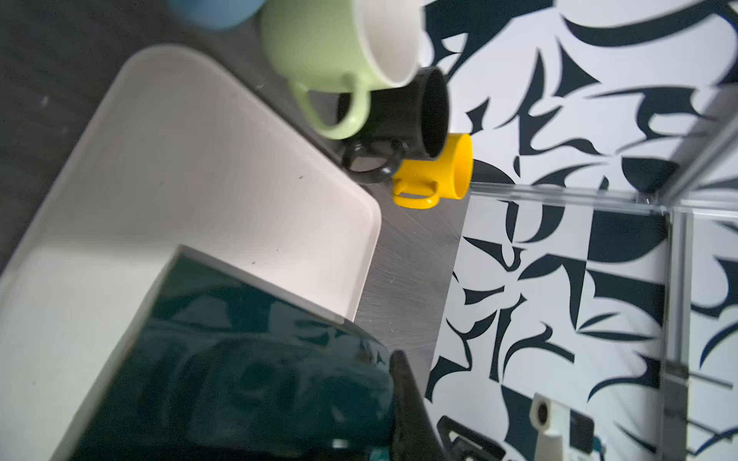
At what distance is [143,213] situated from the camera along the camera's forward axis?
0.154 metres

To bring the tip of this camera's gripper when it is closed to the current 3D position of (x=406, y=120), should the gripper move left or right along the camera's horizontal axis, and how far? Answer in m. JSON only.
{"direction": "right", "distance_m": 0.026}

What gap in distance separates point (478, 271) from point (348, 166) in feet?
1.961

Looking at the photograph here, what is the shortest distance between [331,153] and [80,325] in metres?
0.215

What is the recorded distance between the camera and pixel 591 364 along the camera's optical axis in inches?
22.40

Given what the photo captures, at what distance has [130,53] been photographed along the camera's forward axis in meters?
0.142

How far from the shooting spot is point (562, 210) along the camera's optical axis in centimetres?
68.9

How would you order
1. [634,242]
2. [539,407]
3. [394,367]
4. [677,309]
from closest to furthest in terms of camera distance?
[394,367] < [539,407] < [677,309] < [634,242]

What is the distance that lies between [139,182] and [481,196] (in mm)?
803

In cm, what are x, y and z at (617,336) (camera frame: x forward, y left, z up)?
(56.3, -52.0, -23.8)

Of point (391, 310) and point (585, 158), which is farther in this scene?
point (585, 158)

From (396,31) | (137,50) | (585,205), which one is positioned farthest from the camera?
(585,205)

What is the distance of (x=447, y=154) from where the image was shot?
313 millimetres

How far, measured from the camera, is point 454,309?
0.740 m

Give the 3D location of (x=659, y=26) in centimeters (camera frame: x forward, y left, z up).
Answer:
(30.9, -33.8, 21.8)

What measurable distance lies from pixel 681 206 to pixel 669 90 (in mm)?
325

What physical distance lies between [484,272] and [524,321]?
0.480 ft

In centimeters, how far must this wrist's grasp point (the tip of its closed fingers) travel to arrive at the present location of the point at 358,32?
15.7

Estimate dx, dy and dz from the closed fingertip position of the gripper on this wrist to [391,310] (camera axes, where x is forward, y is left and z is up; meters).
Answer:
(0.346, -0.022, -0.094)

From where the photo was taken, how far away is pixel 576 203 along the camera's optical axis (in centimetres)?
67.3

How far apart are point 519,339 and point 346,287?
1.787 ft

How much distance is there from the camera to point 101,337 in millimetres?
146

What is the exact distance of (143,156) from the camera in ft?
0.493

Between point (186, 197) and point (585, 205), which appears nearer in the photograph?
point (186, 197)

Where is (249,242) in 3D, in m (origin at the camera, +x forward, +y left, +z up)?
(0.212, 0.106, -0.017)

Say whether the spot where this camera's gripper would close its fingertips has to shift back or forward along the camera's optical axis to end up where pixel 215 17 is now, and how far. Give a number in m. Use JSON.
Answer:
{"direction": "forward", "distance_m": 0.024}

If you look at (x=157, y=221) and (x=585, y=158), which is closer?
(x=157, y=221)
